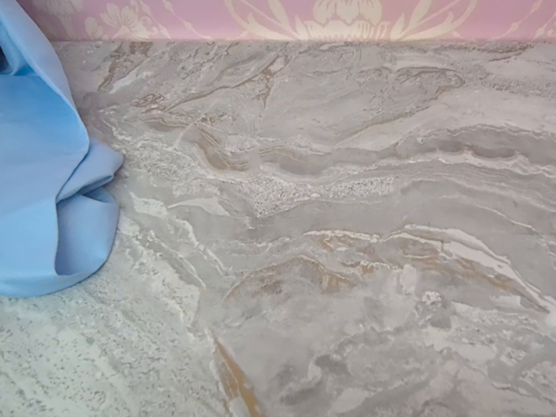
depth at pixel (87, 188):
28.0 cm
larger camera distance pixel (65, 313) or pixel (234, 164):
pixel (234, 164)
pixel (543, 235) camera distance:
23.9 cm
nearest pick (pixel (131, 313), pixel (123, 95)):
pixel (131, 313)
